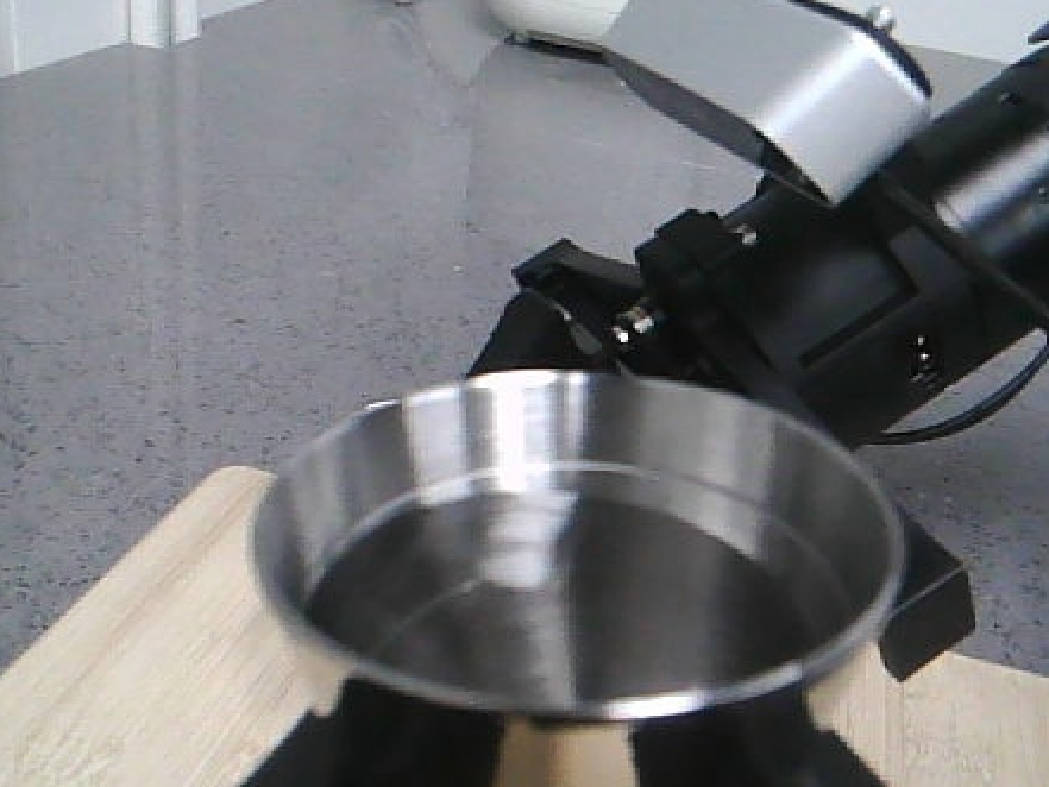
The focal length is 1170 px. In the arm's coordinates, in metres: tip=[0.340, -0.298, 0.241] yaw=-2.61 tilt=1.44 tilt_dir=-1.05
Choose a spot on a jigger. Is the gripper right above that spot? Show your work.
Jigger: pixel (534, 574)
Spot straight below the gripper: (561, 735)
Offset right in the picture ≈ -0.004 m
Offset up in the picture ≈ 0.000 m
Picture right, in the arm's axes = (cos(yaw), sin(yaw)) = (cos(-2.61), sin(-2.61)) = (-0.862, -0.507)
Picture up, in the arm's axes = (-sin(yaw), cos(yaw)) = (0.507, -0.862)
Move = offset right * picture right + offset up * picture up = -0.004 * (-0.862, -0.507) + 0.000 * (0.507, -0.862) = (0.003, 0.002) m
Target = tip + move = (0.340, -0.298) + (0.003, 0.002) = (0.343, -0.296) m
Distance to move = sqrt(0.003^2 + 0.002^2) = 0.004 m
Lined up (within 0.02 m)? 0.004 < 0.02, so yes
